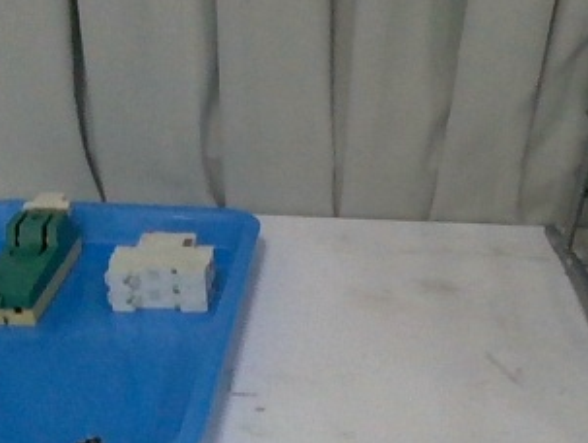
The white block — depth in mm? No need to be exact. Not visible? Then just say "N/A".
~578 mm
